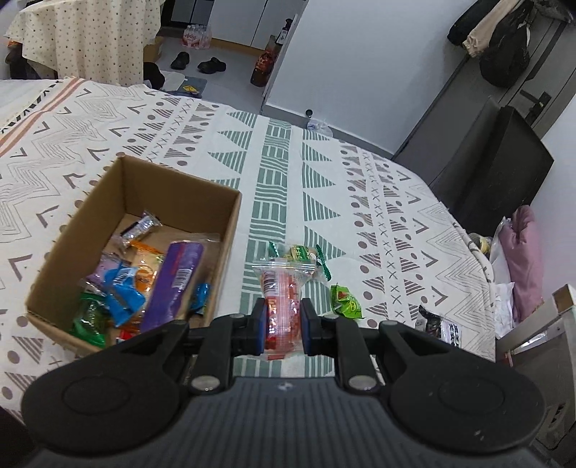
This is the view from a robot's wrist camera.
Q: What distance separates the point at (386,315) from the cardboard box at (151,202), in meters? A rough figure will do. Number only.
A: 0.36
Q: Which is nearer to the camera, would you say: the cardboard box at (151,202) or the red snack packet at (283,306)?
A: red snack packet
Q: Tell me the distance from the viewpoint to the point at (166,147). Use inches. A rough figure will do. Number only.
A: 17
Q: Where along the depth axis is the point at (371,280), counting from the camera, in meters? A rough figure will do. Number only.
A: 0.40
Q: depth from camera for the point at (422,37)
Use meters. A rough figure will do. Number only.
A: 0.98
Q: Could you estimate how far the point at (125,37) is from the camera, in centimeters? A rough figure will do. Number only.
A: 54
